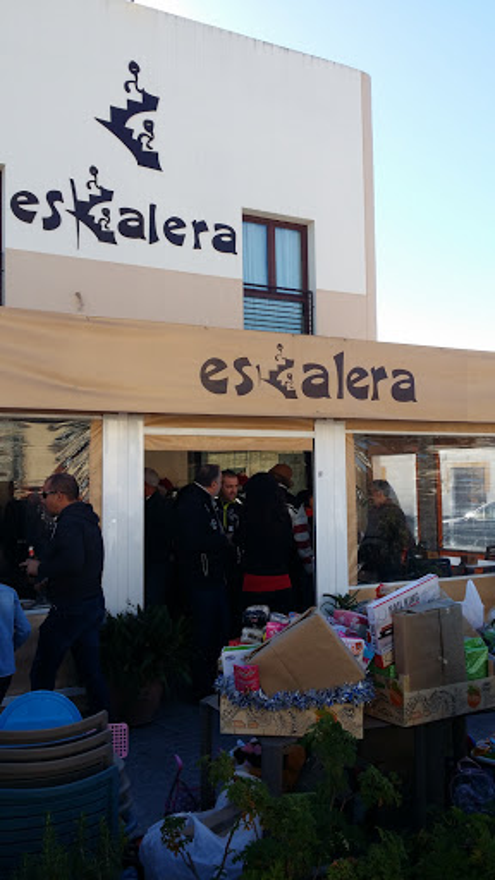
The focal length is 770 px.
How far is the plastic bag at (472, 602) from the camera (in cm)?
495.7
